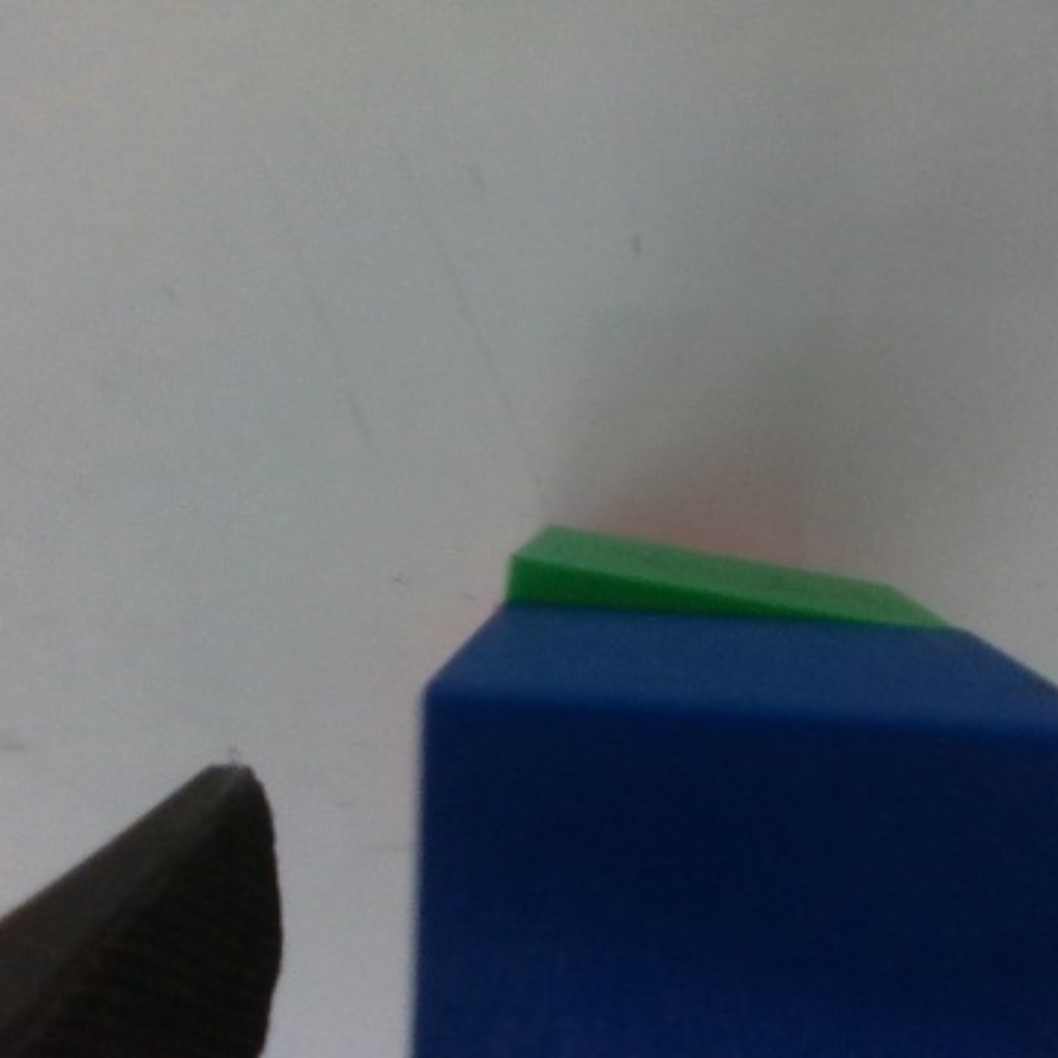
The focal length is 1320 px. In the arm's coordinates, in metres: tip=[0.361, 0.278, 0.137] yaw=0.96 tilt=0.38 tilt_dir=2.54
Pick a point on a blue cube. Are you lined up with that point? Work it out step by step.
Blue cube: pixel (765, 856)
Going straight down, the gripper lands at: (661, 871)
Error right in the picture ≈ 0.010 m
Error up in the picture ≈ 0.002 m
Picture right, in the arm's axes = (cos(yaw), sin(yaw)) = (cos(0.96), sin(0.96)) = (0.574, 0.819)
Picture up, in the arm's axes = (-sin(yaw), cos(yaw)) = (-0.819, 0.574)
Move = error right × picture right + error up × picture up = 0.010 × (0.574, 0.819) + 0.002 × (-0.819, 0.574) = (0.004, 0.009) m
New position = tip + move = (0.361, 0.278) + (0.004, 0.009) = (0.365, 0.287) m
Length of the move = √(0.004² + 0.009²) = 0.010 m
Lined up (within 0.02 m)? 0.010 < 0.02, so yes
